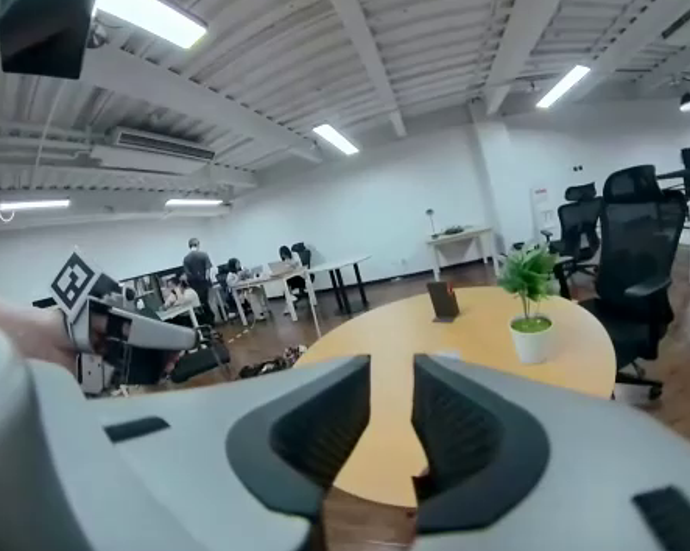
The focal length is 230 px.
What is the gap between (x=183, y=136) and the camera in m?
2.684

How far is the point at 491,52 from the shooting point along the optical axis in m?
1.718

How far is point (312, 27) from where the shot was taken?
137.4 centimetres

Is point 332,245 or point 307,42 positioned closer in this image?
point 307,42

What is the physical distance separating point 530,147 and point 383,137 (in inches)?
109.81

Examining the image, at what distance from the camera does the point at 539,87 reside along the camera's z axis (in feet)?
7.832

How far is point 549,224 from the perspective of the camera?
2.973m

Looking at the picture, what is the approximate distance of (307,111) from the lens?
2.865m

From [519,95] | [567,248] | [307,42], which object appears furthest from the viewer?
[519,95]

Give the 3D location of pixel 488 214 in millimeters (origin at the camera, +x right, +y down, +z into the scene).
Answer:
(2538, -1050, 3567)

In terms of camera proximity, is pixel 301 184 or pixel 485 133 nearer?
pixel 485 133

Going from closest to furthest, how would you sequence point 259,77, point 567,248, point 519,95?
point 567,248 < point 259,77 < point 519,95

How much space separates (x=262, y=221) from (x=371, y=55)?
425.2cm

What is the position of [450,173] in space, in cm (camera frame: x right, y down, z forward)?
(185.9, -180.0, 361.2)

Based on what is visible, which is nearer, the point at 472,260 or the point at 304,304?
the point at 472,260

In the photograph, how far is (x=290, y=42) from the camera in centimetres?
153.1

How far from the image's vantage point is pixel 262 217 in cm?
518.6

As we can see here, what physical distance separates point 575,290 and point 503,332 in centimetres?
220.4

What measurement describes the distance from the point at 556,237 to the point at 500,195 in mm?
1272

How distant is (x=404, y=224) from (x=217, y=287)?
3909 mm

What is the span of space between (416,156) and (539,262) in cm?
406.2

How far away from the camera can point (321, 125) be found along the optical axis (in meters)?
2.312

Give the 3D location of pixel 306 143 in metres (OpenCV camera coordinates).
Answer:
(-0.756, -2.277, 3.756)
